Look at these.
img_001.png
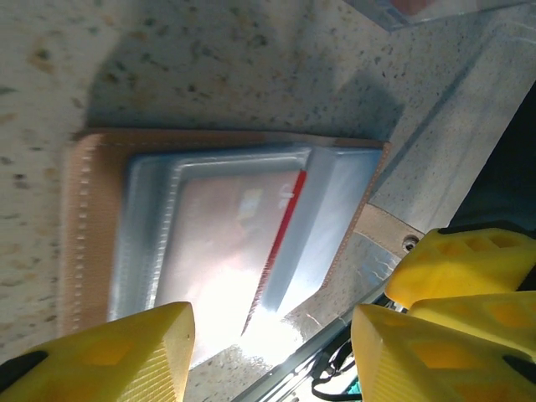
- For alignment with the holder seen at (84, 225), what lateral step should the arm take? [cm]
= 4.6 left
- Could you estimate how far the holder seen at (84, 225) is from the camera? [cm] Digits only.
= 7.8
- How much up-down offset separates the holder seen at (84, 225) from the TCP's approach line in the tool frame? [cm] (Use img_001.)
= 3.2 up
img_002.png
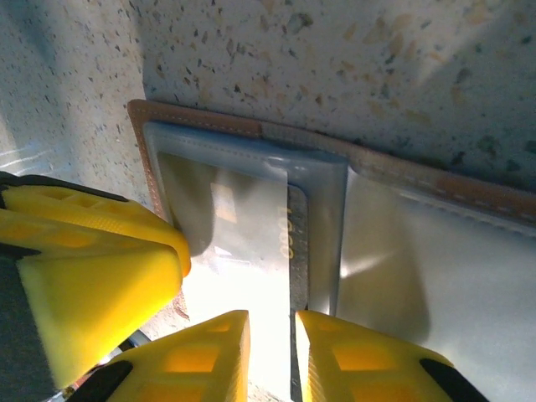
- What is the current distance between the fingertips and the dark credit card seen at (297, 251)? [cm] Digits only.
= 2.3
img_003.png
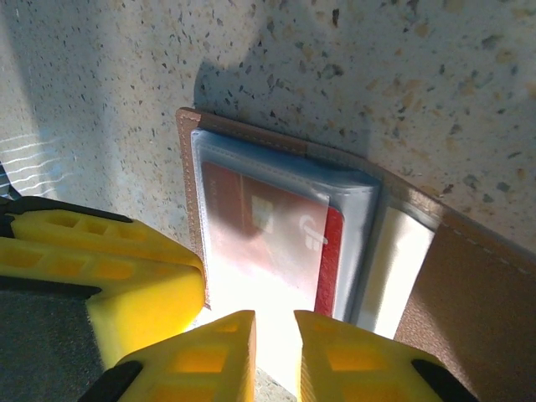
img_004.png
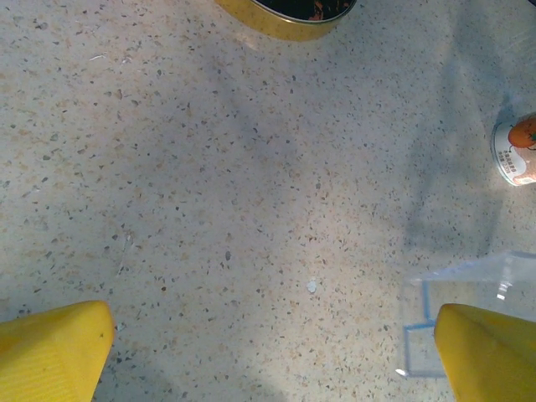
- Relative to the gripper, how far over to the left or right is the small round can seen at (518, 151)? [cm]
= 25.2 right
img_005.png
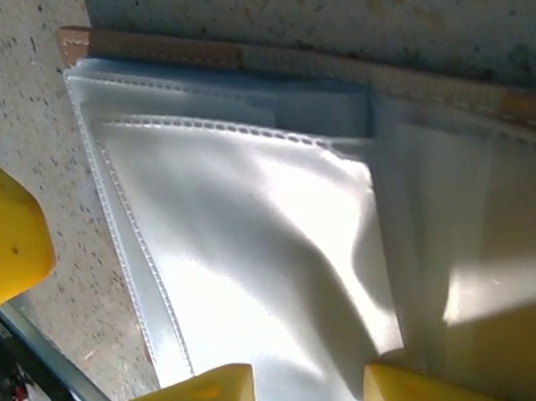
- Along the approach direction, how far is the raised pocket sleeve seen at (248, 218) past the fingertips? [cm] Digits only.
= 1.1
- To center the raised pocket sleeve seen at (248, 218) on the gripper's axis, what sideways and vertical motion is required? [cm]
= 1.1 left, 2.9 up
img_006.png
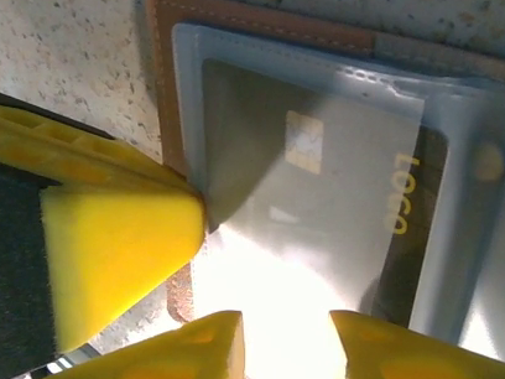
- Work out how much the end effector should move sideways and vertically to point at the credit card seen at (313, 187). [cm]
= 0.5 right, 2.6 up
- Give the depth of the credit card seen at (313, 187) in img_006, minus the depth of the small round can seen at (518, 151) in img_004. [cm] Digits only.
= -23.9
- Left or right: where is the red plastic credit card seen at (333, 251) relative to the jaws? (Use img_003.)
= right
